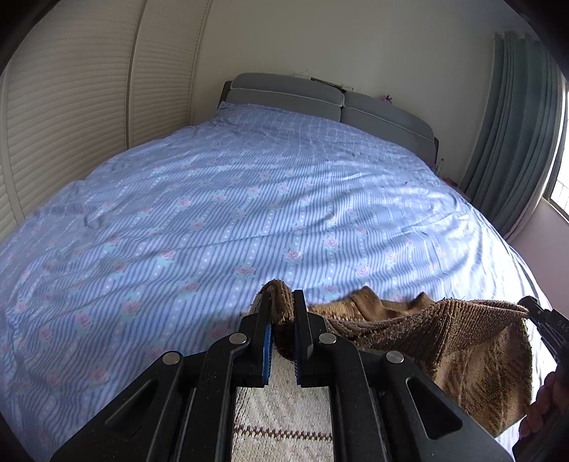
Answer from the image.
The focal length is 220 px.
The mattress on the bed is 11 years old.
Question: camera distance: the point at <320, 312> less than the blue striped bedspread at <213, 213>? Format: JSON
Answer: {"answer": true}

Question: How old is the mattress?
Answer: 11 years old

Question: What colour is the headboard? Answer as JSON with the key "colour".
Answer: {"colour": "grey"}

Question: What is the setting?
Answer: It is a bedroom with a large bed.

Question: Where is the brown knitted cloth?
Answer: The brown knitted cloth is on the bed, partly held by the gripper.

